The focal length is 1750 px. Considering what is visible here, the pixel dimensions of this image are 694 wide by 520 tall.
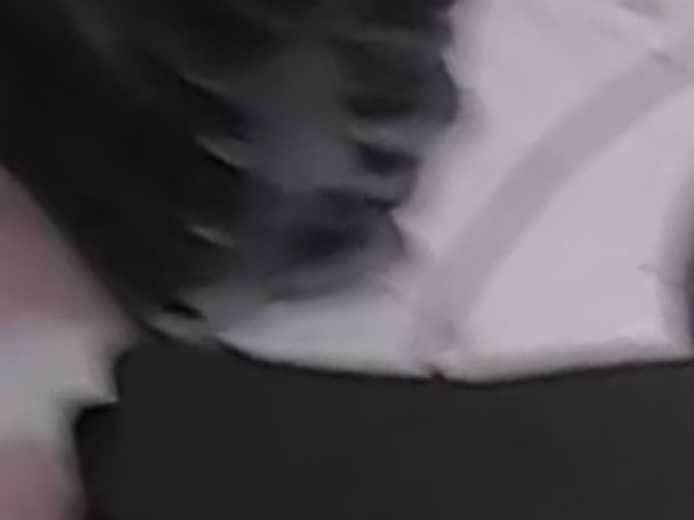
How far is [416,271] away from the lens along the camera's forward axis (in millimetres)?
572

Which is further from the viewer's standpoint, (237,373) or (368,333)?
(368,333)

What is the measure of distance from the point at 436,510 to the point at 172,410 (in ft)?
0.25

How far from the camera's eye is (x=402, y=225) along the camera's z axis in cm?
57.3

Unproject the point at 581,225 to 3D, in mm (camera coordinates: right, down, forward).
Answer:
(80, -12, 605)

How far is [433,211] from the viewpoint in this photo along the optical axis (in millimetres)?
582

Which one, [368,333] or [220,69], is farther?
[368,333]

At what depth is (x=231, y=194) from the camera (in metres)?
0.50

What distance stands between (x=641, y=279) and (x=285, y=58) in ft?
0.55

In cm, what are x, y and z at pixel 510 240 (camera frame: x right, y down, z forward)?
(5.5, -0.7, 59.5)

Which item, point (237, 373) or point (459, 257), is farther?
point (459, 257)

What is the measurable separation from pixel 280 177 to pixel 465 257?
0.10 m

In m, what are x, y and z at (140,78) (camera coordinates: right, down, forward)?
(-0.059, -0.052, 0.499)

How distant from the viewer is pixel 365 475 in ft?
1.47

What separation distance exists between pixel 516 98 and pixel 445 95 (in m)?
0.11

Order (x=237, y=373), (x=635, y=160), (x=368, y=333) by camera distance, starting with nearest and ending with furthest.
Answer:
(x=237, y=373)
(x=368, y=333)
(x=635, y=160)

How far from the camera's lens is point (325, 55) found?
492 mm

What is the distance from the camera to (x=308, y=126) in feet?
1.66

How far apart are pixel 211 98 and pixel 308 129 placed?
1.42 inches

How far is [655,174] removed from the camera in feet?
2.07

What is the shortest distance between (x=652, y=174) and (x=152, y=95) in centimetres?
21.3

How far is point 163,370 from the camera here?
0.47 meters

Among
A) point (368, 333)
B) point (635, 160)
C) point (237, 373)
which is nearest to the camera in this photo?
point (237, 373)
